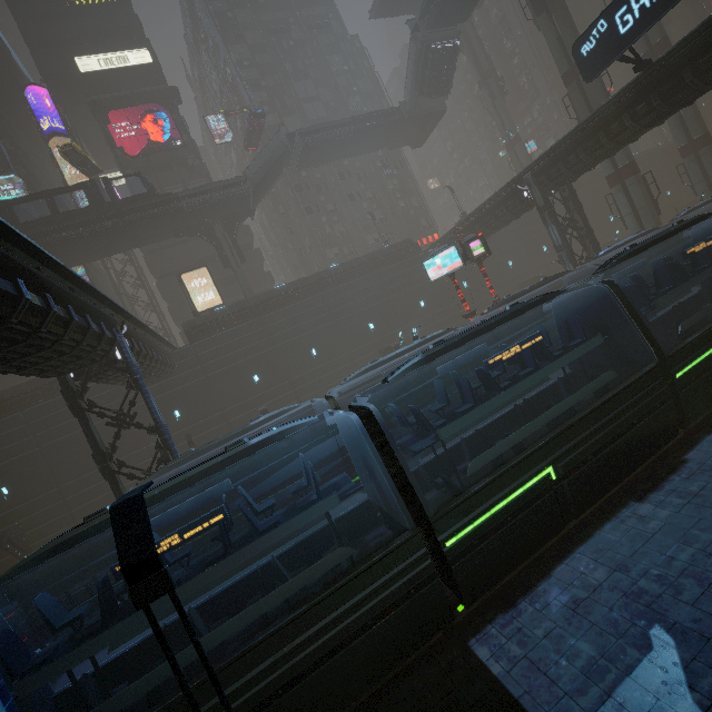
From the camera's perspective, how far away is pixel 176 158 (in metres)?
41.9

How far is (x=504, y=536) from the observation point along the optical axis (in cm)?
793

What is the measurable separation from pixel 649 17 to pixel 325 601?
23706 millimetres

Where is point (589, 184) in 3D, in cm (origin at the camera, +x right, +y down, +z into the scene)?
(2965, -2186, 4528)

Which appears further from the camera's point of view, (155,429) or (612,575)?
(155,429)

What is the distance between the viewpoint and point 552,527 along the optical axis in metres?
8.48

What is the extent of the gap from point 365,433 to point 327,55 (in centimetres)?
5715

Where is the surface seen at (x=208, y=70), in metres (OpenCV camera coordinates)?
(-21.80, -42.21, 52.66)

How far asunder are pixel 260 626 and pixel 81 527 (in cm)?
392

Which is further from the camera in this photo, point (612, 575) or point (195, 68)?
point (195, 68)

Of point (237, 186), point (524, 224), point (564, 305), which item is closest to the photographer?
point (564, 305)

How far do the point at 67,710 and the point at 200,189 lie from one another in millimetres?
32827

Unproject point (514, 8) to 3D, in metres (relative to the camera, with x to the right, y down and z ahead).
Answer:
(25.81, -56.61, 57.97)

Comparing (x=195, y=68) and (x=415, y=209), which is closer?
(x=415, y=209)

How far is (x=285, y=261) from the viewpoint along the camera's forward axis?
5394 centimetres

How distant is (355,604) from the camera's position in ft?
22.1

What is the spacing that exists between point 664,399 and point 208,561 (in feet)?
39.4

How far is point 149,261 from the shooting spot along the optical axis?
38.6 m

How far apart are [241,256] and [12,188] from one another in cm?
2286

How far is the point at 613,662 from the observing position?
18.1 ft

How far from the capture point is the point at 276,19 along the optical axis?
4694 cm

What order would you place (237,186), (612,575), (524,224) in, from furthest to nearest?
(524,224)
(237,186)
(612,575)

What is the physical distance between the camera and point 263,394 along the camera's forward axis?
3022cm
